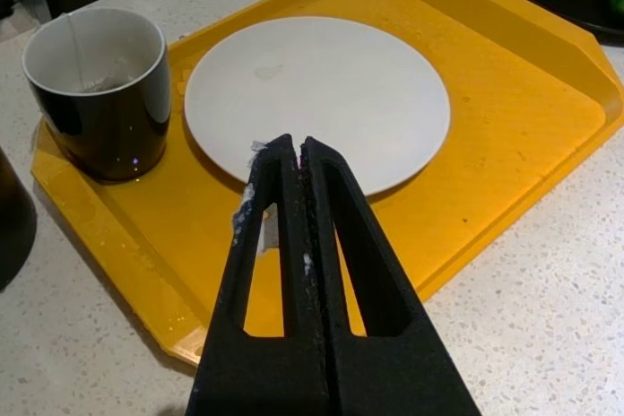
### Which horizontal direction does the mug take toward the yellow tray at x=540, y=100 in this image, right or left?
right

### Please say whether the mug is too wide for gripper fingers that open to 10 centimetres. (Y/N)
N

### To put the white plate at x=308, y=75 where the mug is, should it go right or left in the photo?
left

